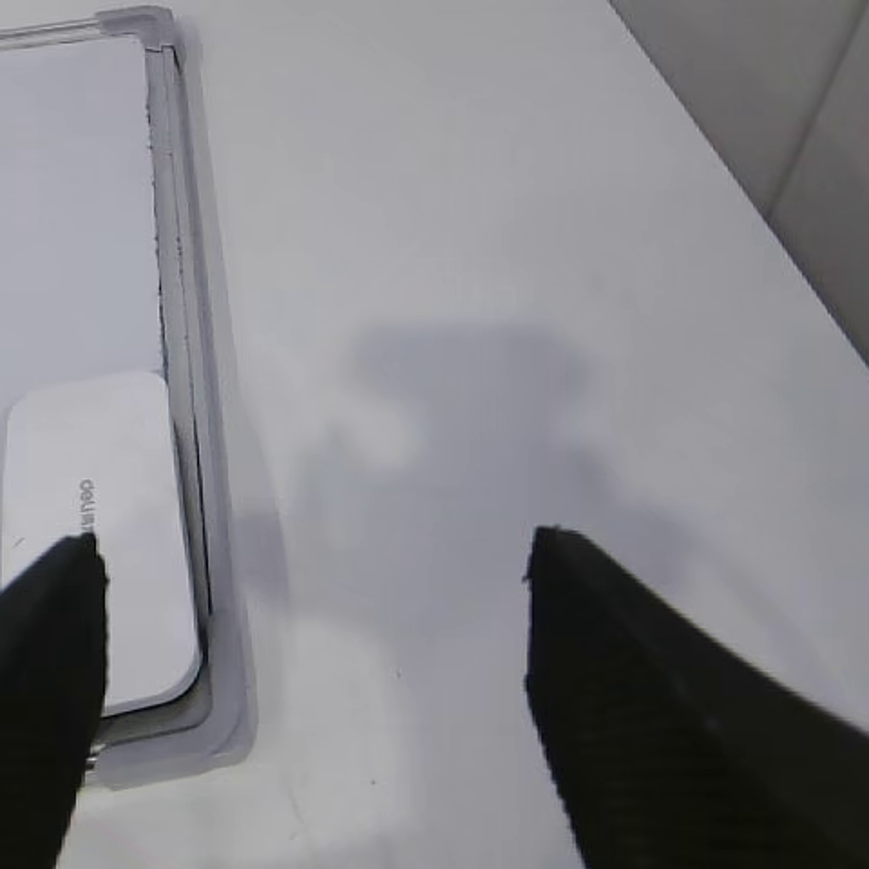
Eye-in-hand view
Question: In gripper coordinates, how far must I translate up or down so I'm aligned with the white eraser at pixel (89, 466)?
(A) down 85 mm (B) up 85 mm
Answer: (A) down 85 mm

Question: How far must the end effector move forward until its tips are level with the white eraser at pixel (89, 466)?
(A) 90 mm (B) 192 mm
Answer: (B) 192 mm

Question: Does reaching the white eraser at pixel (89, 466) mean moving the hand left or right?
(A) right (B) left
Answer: (B) left

